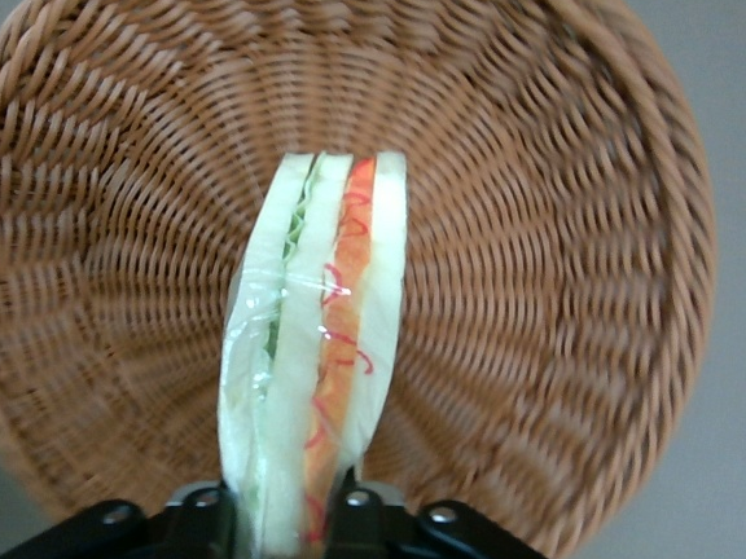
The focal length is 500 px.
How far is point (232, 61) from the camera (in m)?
0.211
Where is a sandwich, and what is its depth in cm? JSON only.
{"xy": [317, 359], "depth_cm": 13.8}
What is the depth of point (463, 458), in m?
0.240
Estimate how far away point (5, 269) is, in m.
0.206
